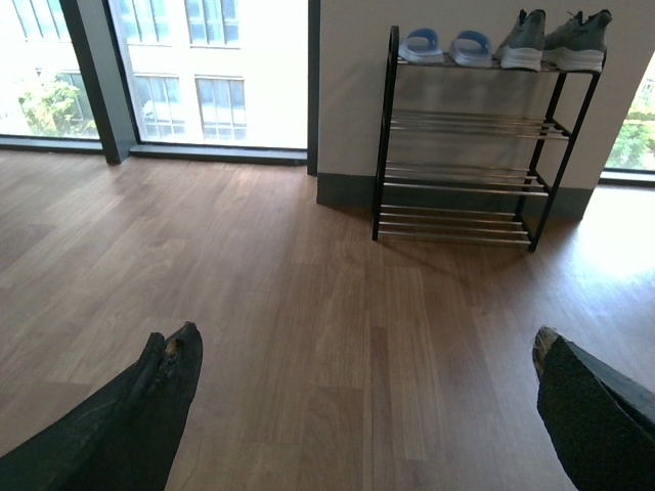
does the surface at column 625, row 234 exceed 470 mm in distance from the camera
Yes
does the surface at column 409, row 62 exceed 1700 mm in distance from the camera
No
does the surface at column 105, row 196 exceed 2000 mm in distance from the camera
No
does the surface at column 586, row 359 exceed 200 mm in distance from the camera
No
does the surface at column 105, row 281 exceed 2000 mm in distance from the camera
No
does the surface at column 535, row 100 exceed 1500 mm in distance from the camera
No
